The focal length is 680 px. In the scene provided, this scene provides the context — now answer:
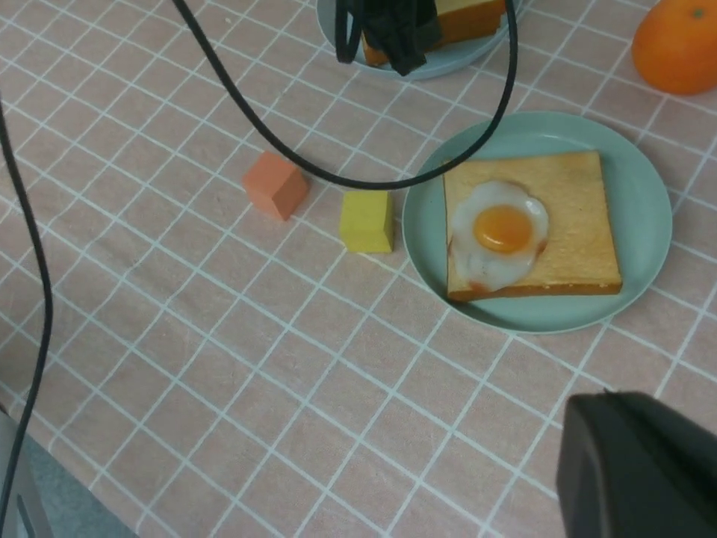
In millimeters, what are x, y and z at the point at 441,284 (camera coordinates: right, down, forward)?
(60, 11, 497)

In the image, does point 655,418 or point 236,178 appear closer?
point 655,418

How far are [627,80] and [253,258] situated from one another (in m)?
0.336

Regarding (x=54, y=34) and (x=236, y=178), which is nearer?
(x=236, y=178)

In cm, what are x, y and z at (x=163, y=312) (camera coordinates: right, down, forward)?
(-15.6, 3.5, 53.6)

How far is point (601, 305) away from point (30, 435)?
0.427m

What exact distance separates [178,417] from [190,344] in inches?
2.23

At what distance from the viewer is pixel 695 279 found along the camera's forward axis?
1.557 feet

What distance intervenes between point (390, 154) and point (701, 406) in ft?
0.973

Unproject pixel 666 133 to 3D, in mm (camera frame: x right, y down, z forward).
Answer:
(237, -104, 533)

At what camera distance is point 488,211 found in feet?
1.617

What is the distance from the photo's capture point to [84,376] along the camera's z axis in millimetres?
521

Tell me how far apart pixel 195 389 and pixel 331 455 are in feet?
0.383

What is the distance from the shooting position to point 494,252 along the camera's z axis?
47.8cm

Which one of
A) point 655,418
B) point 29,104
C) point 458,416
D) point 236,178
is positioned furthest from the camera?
point 29,104

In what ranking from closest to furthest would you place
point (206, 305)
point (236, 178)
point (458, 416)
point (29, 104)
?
point (458, 416), point (206, 305), point (236, 178), point (29, 104)

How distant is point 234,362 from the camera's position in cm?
50.4

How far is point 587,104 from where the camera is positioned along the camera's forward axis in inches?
21.98

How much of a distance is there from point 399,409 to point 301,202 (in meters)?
0.195

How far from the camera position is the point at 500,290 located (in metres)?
0.477

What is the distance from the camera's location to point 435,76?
23.53 inches

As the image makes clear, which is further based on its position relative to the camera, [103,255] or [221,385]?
[103,255]

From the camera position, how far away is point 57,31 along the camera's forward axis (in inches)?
28.41
